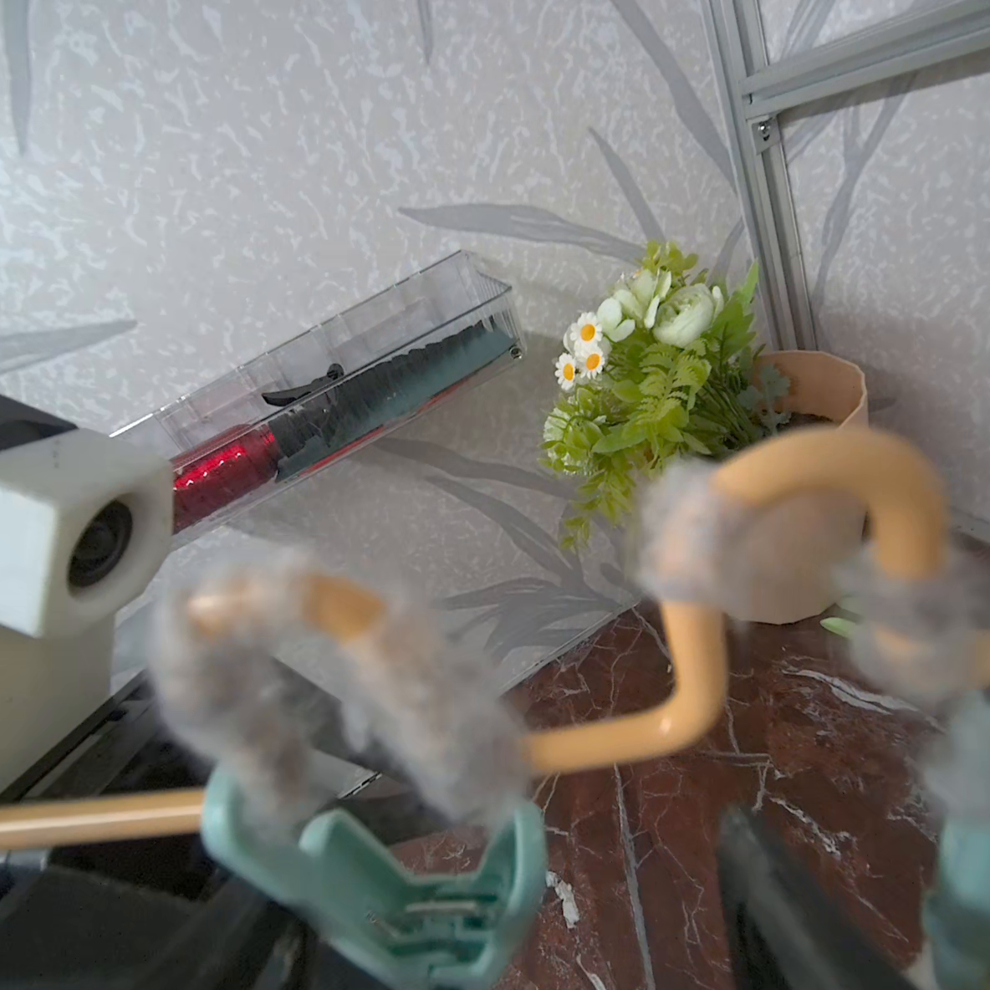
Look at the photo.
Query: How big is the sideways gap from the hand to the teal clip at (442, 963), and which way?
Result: left: 1.0 centimeters
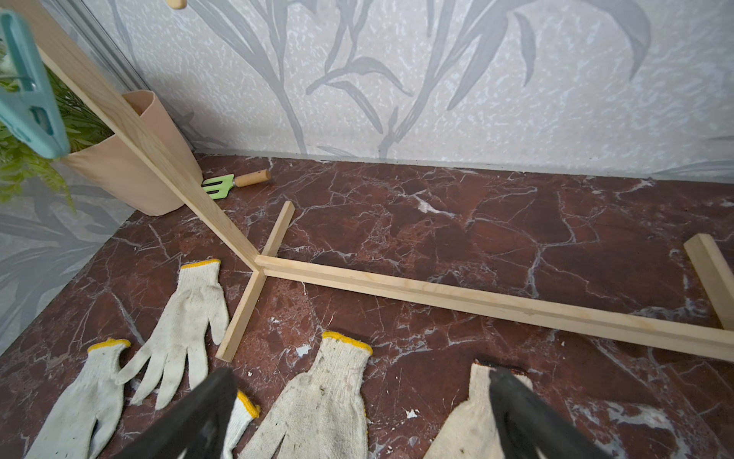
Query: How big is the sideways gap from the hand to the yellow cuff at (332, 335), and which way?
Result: left: 3.7 centimeters
